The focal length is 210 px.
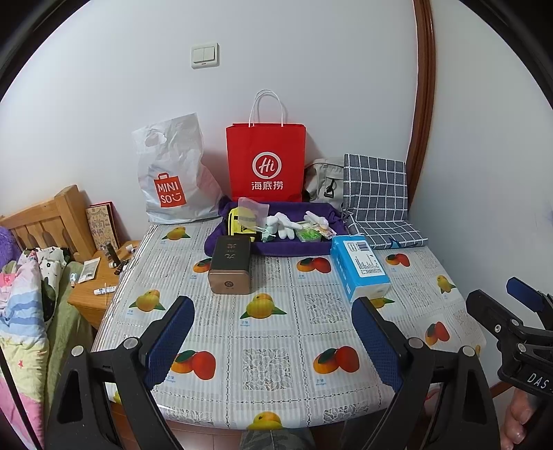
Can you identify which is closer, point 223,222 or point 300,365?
point 300,365

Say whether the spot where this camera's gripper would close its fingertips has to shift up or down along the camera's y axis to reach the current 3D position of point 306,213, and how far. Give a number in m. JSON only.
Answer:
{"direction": "up", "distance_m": 0.115}

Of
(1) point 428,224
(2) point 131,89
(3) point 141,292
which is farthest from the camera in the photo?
(1) point 428,224

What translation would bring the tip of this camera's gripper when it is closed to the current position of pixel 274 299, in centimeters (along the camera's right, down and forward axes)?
(0.4, 8.5, 28.8)

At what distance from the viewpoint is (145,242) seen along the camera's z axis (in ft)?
1.791

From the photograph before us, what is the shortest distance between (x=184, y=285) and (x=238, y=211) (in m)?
0.238

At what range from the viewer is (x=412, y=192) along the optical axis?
0.755 meters

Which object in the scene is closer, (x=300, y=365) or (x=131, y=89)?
(x=300, y=365)

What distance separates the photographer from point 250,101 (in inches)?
22.55

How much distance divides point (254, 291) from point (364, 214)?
427 millimetres

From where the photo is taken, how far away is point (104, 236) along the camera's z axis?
0.738 m

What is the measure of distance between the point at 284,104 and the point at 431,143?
0.589m

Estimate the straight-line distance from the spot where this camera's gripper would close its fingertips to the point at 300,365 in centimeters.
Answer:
25.3

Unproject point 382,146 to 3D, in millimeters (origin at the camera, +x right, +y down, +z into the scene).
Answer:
(425, -364, 693)

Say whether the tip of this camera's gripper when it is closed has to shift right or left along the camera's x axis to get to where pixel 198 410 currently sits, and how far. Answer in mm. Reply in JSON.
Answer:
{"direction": "left", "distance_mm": 114}

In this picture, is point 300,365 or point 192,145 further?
point 192,145

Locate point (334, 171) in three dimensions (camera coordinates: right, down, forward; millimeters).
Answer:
(193, -216, 629)

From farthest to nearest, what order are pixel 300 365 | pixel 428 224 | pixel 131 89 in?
pixel 428 224, pixel 131 89, pixel 300 365

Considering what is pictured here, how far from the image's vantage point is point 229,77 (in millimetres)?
515

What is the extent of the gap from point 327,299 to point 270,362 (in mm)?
179

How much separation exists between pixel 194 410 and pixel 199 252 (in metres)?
0.379

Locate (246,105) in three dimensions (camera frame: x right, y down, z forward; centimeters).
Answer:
(-8.6, -43.2, 58.1)

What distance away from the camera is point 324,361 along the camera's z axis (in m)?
0.312

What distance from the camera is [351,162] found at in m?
0.571

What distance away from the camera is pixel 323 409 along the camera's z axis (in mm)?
244

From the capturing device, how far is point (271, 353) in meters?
0.325

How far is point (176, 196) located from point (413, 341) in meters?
0.594
